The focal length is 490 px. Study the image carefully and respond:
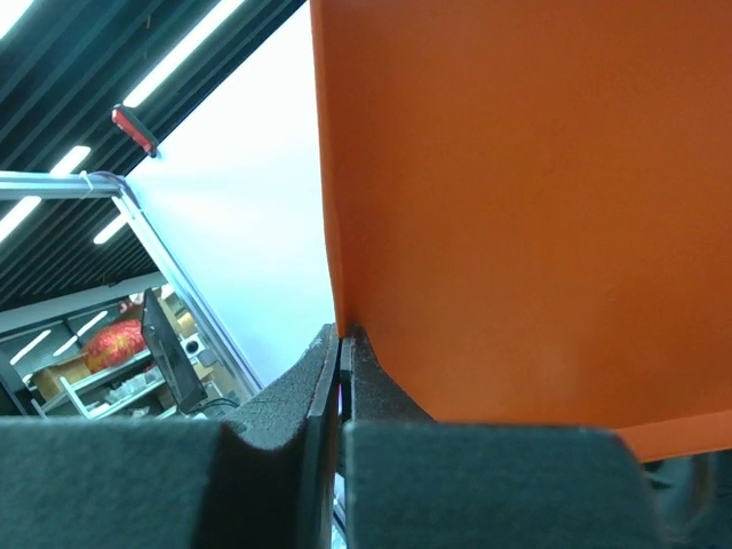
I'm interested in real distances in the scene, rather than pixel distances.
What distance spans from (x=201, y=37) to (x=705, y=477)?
8.805ft

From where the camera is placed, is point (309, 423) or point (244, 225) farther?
point (244, 225)

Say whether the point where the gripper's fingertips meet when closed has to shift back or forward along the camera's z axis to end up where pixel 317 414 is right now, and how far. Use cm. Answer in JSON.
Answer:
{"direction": "back", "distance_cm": 6.8}

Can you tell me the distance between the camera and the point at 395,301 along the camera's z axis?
0.16 m

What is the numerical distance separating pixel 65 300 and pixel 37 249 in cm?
92.9

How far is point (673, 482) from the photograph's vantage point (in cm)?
20.2

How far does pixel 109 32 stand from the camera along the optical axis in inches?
81.42

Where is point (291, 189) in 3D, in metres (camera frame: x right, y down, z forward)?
(-0.129, -0.147, 0.847)

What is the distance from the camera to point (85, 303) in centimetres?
421.9

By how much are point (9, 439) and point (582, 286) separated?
162 mm

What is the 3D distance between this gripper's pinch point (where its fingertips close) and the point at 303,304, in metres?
0.74

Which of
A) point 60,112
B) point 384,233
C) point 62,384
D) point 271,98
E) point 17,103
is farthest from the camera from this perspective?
point 62,384

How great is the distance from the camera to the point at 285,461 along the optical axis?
4.5cm

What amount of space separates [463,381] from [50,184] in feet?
2.71

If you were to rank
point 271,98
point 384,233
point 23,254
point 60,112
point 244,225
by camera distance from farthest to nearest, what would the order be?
1. point 23,254
2. point 60,112
3. point 244,225
4. point 271,98
5. point 384,233

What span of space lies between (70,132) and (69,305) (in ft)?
7.37

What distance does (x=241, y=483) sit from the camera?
0.04m

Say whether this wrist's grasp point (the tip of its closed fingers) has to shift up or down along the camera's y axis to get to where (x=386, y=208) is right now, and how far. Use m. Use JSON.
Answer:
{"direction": "up", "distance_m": 0.039}

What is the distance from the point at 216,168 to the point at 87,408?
368.1 centimetres

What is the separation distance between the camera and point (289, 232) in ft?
2.83

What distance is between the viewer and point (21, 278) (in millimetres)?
3556

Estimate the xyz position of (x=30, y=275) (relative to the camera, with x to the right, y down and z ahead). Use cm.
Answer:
(-248.9, 0.4, 360.7)

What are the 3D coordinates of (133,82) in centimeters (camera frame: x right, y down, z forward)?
(-115.5, -95.1, 241.4)

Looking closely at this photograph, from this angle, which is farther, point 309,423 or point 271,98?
point 271,98

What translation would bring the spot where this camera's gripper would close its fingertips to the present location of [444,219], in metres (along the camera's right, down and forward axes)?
(0.031, -0.036, 0.007)

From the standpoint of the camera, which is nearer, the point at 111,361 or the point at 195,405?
the point at 195,405

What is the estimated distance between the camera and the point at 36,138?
231.4 centimetres
